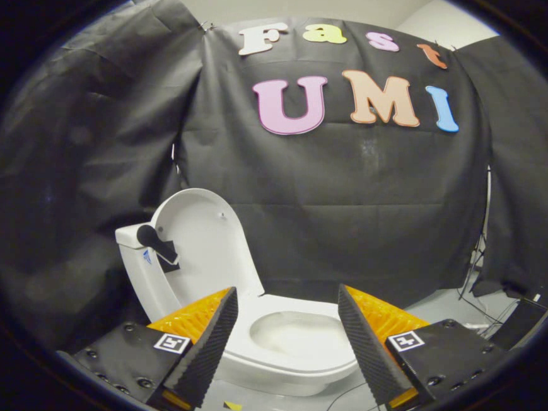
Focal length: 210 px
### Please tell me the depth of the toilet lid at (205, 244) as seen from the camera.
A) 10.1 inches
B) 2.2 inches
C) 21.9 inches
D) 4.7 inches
C

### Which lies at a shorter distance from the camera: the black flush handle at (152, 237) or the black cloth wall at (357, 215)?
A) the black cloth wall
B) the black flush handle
B

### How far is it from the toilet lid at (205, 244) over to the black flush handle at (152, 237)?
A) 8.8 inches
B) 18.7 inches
A

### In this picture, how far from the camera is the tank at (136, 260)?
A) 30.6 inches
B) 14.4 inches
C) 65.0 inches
B

